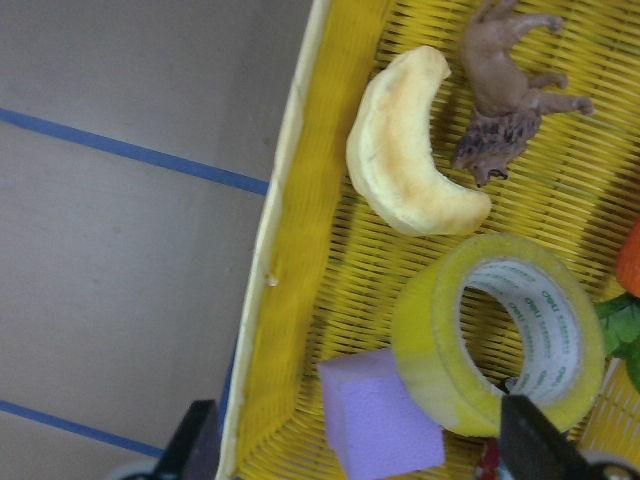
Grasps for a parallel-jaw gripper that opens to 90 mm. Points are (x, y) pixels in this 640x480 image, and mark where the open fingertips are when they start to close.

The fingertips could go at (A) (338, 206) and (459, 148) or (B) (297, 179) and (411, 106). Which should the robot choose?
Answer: A

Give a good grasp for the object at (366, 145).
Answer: [[337, 186], [449, 142]]

